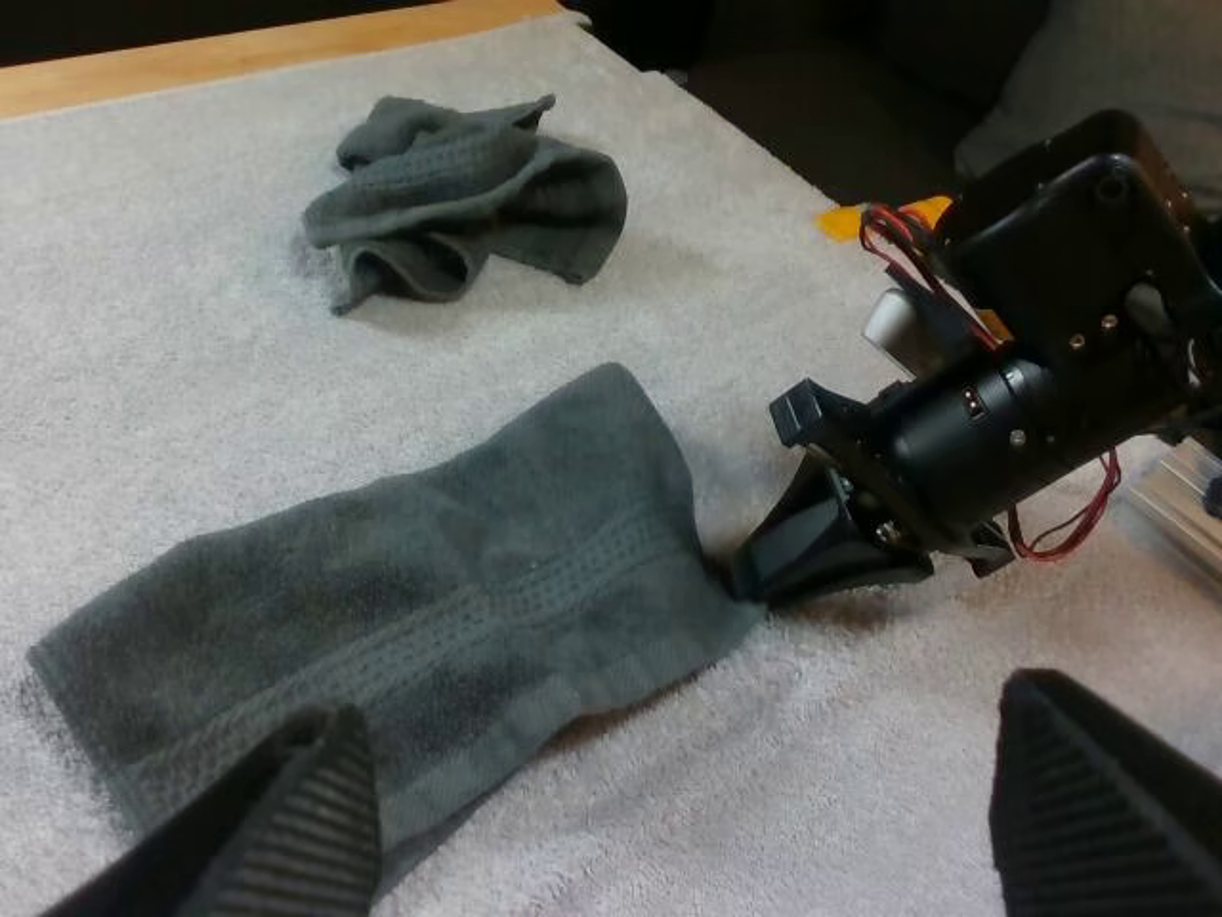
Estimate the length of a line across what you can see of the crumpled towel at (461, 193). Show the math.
Physical span ≈ 17.2 cm
Opposite edges: (304, 212), (621, 175)
Span in pixels = sqrt((621 - 304)^2 + (212 - 175)^2) = 319 px
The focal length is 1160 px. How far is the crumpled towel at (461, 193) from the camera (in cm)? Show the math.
Depth = focal length * physical span / span in pixels = 1160 * 17.2 / 319 = 62.5 cm
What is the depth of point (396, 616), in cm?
45.5
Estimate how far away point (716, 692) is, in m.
0.470
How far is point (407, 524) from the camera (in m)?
0.480
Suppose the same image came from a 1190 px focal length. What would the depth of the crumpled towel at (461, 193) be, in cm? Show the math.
Depth = focal length * physical span / span in pixels = 1190 * 17.2 / 319 = 64.2 cm
